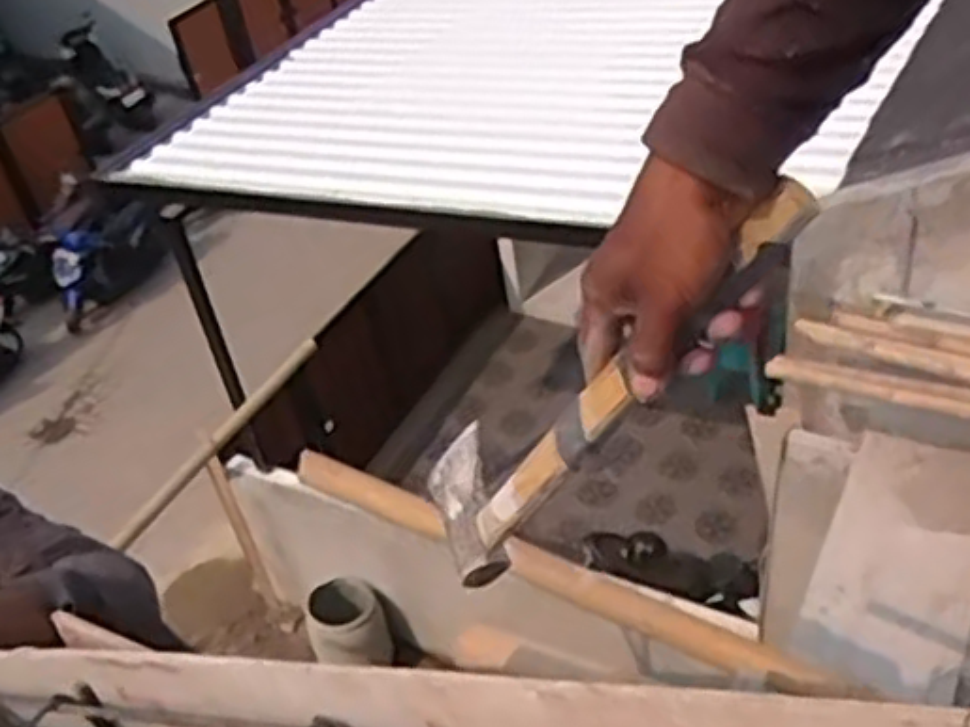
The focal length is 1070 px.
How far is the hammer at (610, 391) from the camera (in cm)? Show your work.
Opposite edges: (788, 179), (449, 549)
Actual span across the view ≈ 28.5 cm
Apparent span = √((788 - 449)² + (549 - 179)²) = 502 px
Depth = focal length × actual span / apparent span = 1070 × 28.5 / 502 = 60.7 cm
